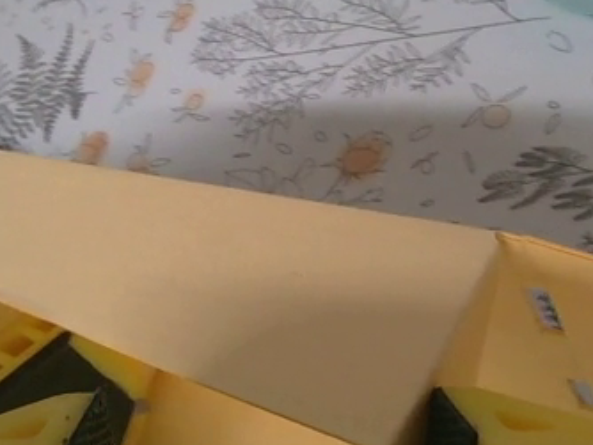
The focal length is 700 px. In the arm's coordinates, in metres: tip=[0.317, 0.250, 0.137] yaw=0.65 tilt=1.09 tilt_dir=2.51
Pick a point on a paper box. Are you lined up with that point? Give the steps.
Paper box: pixel (300, 323)
Where the gripper would land if lowered straight down: (281, 427)
Gap right in the picture ≈ 0.002 m
Gap up in the picture ≈ 0.016 m
Picture right, in the arm's axes = (cos(yaw), sin(yaw)) = (cos(0.65), sin(0.65)) = (0.796, 0.605)
Picture up, in the arm's axes = (-sin(yaw), cos(yaw)) = (-0.605, 0.796)
Move = gap right × picture right + gap up × picture up = 0.002 × (0.796, 0.605) + 0.016 × (-0.605, 0.796) = (-0.008, 0.014) m
Goal = tip + move = (0.317, 0.250) + (-0.008, 0.014) = (0.309, 0.264) m
Length of the move = √((-0.008)² + 0.014²) = 0.016 m
Lined up (within 0.02 m)? 0.016 < 0.02, so yes
